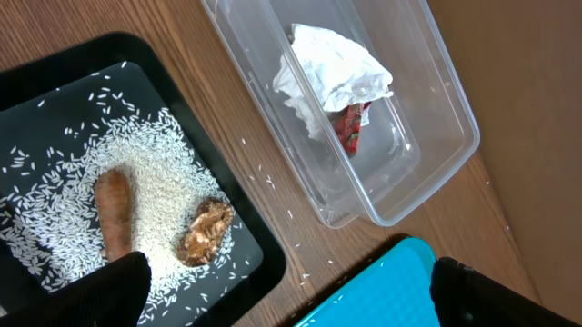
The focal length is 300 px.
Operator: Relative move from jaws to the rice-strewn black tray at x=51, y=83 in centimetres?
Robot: That's 20.2 centimeters left, 2.5 centimeters up and 18.0 centimeters forward.
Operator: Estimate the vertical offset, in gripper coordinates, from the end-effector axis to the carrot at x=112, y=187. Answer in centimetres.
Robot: The TCP, moving up or down in the tool frame to center on the carrot at x=112, y=187, needs to go 5.3 centimeters down.
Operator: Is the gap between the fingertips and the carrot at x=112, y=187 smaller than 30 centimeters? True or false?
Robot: true
